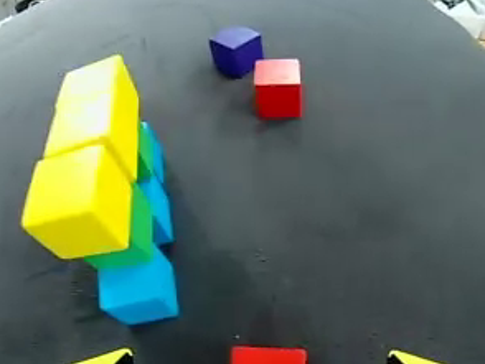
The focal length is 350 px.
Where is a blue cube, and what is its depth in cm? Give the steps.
Location: (160, 206)
Endpoints: (149, 178), (168, 242)
Size in the image = √((168 - 149)² + (242 - 178)²) = 67 px
Actual size ≈ 3.7 cm
Depth = focal length × actual size / size in the image = 350 × 3.7 / 67 = 19.3 cm
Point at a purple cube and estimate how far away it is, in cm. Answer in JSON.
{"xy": [236, 48], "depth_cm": 23.6}
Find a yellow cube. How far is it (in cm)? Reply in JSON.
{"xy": [80, 198], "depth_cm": 10.2}
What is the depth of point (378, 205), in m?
0.193
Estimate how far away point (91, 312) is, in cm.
17.9
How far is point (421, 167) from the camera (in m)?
0.204
